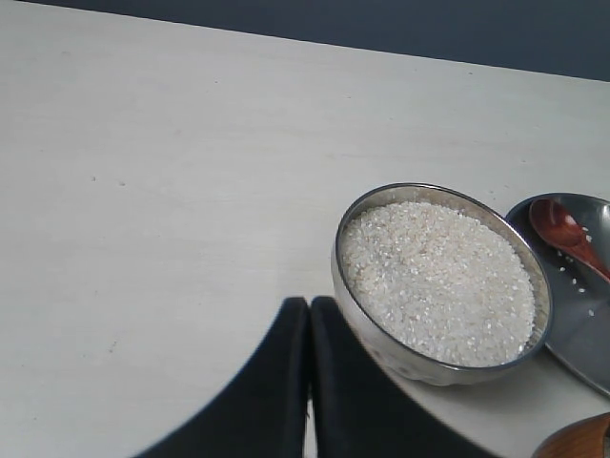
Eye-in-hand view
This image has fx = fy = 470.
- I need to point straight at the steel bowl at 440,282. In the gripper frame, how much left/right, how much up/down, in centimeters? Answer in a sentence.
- The in-plane displacement from the gripper axis to the steel bowl at 440,282 amounts to 8.4 cm to the right and 7.6 cm down.
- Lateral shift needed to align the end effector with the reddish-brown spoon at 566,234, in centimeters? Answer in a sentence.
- The lateral offset of the reddish-brown spoon at 566,234 from the gripper fingertips is 21.9 cm to the right.
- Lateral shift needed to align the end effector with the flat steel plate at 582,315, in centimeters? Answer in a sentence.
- The lateral offset of the flat steel plate at 582,315 from the gripper fingertips is 20.9 cm to the right.
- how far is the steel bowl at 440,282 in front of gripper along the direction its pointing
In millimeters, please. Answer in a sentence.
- The steel bowl at 440,282 lies ahead of the gripper tips, along the gripper axis, by 159 mm.
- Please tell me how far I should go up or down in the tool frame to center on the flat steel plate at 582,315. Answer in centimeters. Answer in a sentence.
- The up/down offset of the flat steel plate at 582,315 from the tool axis, in the end effector's frame, is 13.0 cm down.
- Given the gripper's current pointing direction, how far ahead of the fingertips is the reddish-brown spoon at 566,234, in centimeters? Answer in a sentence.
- The gripper's remaining advance to be level with the reddish-brown spoon at 566,234 is 26.4 cm.
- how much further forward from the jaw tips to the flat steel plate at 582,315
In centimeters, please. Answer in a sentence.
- The remaining forward travel before the fingers are even with the flat steel plate at 582,315 is 20.5 cm.
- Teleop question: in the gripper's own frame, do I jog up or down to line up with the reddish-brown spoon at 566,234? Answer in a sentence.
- In gripper coordinates, pointing straight at the reddish-brown spoon at 566,234 requires the gripper to move down.
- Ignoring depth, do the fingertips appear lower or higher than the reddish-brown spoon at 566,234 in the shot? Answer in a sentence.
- The fingertips are lower in the shot.
